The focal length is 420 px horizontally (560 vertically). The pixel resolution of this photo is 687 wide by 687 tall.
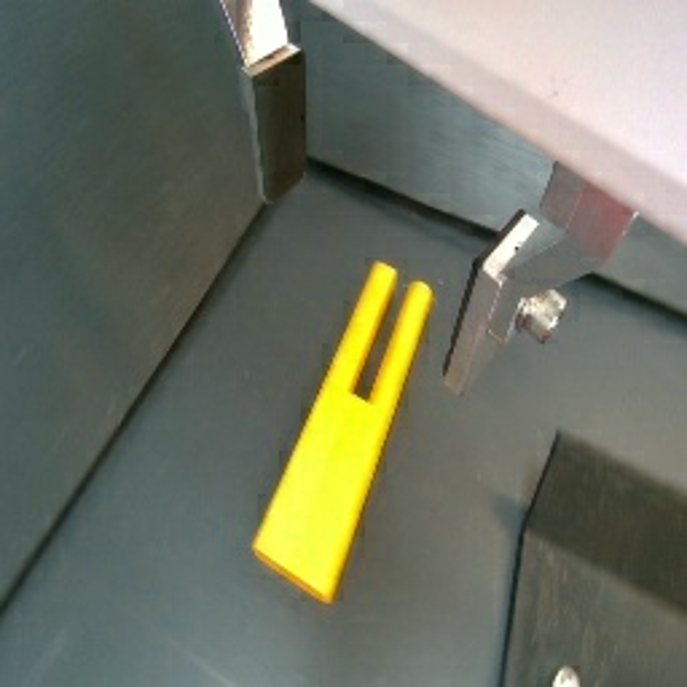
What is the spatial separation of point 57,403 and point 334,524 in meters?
0.141

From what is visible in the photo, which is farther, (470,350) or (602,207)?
(470,350)

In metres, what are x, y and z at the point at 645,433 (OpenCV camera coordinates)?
(0.177, 0.037, 0.238)

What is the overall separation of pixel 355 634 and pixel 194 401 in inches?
4.98

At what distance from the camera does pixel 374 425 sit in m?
0.219

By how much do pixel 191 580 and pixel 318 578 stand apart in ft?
0.201

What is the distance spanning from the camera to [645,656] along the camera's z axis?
0.182 metres

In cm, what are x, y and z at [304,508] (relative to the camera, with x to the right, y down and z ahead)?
(-1.5, 5.7, 19.8)

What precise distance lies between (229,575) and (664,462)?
0.237 m

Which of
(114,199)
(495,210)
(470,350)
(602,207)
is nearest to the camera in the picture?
(602,207)

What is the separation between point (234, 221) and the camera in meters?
0.283

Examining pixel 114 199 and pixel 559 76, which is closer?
pixel 559 76

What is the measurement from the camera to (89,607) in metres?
0.190

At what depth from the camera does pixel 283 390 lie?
243 millimetres

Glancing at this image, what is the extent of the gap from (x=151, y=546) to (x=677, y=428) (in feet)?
0.958

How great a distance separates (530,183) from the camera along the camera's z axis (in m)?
0.284

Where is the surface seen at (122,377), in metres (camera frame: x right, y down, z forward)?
(-0.115, 0.012, 0.225)

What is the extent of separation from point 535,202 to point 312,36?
0.187 m

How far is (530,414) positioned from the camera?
0.241 metres

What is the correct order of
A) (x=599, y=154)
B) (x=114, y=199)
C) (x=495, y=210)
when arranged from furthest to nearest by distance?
(x=495, y=210), (x=114, y=199), (x=599, y=154)

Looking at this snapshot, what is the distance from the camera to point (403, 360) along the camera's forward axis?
0.784ft

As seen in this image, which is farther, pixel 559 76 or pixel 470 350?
pixel 470 350

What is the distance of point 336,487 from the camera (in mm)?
204
